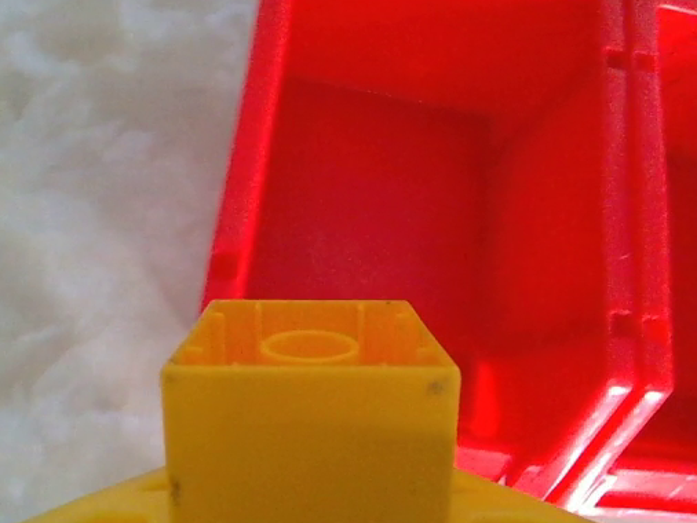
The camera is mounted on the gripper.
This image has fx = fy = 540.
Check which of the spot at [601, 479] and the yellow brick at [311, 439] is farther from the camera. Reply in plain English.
That would be the spot at [601, 479].
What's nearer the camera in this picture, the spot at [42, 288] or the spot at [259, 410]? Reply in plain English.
That would be the spot at [259, 410].
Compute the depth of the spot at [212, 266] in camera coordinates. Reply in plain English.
I'd estimate 5.4 inches.
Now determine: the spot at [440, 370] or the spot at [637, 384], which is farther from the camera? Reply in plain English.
I think the spot at [637, 384].
